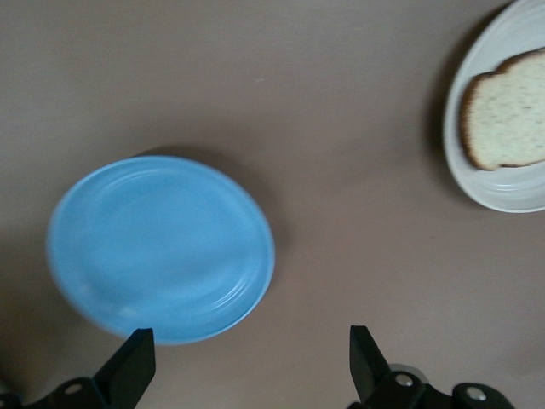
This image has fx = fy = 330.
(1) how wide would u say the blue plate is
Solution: 20.1 cm
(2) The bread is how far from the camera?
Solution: 29.1 cm
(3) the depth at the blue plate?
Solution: 31.7 cm
